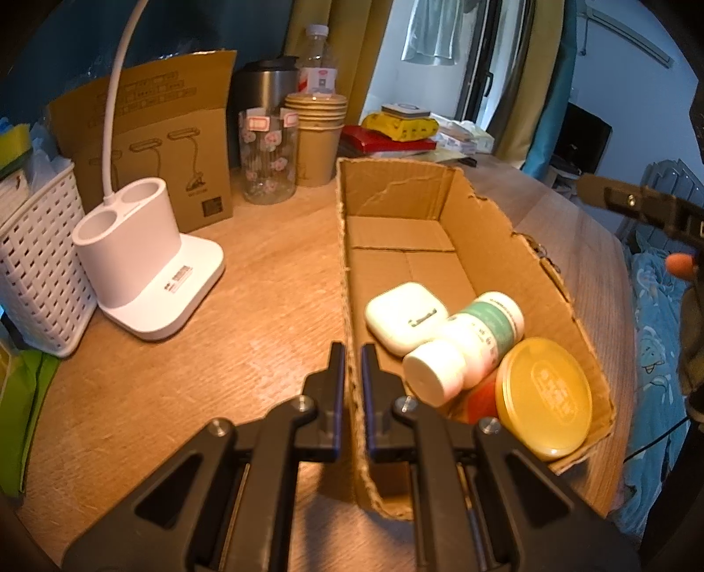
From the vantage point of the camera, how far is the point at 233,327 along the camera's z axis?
169 mm

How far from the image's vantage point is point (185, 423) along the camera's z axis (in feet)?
0.38

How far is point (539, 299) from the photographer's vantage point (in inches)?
5.44

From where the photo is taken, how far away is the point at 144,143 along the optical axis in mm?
151

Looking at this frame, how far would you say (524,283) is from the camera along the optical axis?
6.03 inches

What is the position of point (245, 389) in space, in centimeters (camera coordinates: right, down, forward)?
(-6.1, 6.2, 14.0)

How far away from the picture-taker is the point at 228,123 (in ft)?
0.92

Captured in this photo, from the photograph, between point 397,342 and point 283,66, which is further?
point 283,66

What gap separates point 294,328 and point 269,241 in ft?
0.33

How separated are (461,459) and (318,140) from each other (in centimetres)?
31.6

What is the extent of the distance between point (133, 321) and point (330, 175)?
0.28 metres

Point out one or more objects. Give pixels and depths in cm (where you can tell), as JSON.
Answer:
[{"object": "cardboard carton", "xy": [167, 145], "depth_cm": 16.9}, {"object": "white pill bottle", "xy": [467, 343], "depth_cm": 12.7}, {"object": "yellow-lidded jar", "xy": [546, 396], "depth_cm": 8.0}, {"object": "glass jar", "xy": [266, 154]}, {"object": "long cardboard box", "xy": [480, 229], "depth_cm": 20.7}, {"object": "white basket", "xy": [35, 260]}]

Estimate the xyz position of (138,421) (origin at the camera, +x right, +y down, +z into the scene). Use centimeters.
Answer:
(-12.6, 8.2, 10.7)

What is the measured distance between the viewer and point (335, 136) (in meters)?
0.29

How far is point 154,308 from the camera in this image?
0.498ft

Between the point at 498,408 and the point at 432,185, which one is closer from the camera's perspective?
the point at 498,408

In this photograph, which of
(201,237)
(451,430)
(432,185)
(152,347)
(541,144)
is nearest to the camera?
(451,430)

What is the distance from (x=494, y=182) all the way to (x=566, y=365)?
1.513 ft
